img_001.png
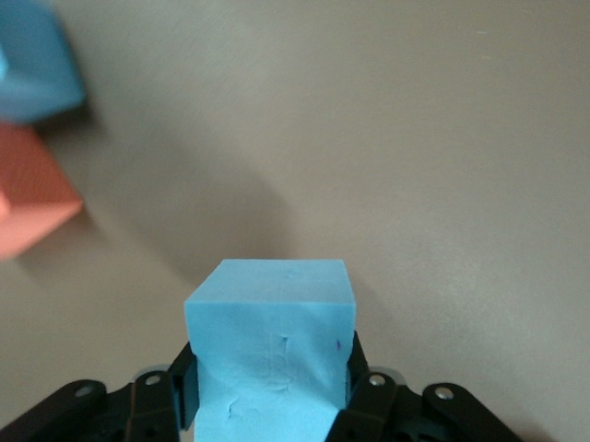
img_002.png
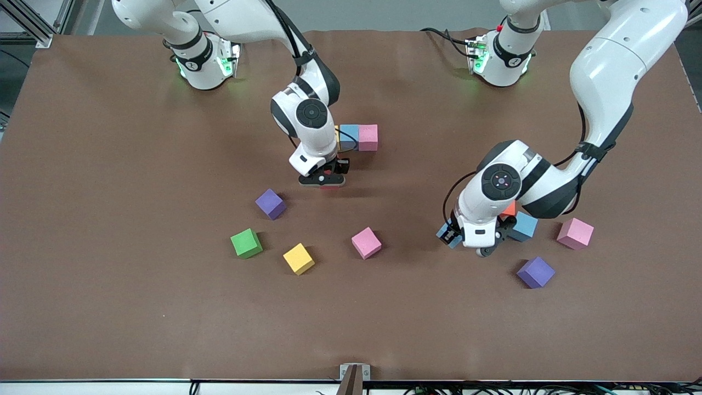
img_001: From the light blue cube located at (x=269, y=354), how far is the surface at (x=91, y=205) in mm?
181
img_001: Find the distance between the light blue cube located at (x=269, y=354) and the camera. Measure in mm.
129
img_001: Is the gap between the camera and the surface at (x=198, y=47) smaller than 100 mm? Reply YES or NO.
NO
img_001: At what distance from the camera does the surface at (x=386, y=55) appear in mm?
222
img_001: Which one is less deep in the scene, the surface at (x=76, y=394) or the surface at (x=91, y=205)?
surface at (x=76, y=394)
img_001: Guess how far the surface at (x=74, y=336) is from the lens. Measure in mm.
256
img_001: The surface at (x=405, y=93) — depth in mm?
225
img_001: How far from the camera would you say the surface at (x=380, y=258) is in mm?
242
